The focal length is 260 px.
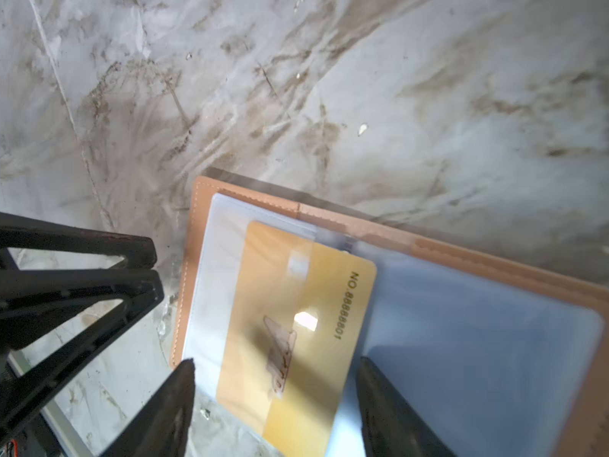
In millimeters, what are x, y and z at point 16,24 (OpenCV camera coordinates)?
(-266, -176, 206)

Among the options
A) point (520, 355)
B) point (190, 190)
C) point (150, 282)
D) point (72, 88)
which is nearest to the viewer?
point (520, 355)

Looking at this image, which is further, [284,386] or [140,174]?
[140,174]

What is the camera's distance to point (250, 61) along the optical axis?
11.8 cm

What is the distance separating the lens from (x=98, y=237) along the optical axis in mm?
112

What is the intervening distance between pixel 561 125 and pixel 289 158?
0.086 m

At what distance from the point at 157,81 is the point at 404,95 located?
135 mm

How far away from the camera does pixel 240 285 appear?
0.365 feet

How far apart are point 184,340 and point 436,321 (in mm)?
116

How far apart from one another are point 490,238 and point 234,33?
5.26 inches

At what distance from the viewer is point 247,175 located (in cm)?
12.1

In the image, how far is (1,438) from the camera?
76mm

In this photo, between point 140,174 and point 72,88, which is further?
point 72,88

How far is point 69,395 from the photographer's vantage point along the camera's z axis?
19.6 centimetres

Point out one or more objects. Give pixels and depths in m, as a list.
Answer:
- gold card (295, 301): 0.102 m

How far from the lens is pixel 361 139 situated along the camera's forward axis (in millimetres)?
102

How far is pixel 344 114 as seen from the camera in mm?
104

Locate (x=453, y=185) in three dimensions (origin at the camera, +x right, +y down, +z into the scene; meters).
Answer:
(0.049, -0.014, 0.092)
